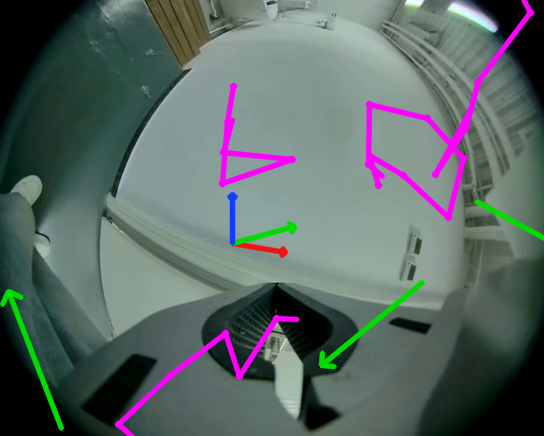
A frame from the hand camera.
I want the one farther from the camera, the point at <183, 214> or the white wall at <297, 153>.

point at <183, 214>

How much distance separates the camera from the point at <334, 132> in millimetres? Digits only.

265

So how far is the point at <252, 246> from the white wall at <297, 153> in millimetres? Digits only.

269

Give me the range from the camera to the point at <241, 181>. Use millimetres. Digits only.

317

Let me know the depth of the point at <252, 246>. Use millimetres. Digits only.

341

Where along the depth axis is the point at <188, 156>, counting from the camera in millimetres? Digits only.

311

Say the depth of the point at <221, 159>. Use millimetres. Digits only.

310

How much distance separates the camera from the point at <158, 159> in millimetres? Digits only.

316

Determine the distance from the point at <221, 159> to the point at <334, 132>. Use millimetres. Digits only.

300

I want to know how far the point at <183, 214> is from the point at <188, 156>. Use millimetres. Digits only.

175

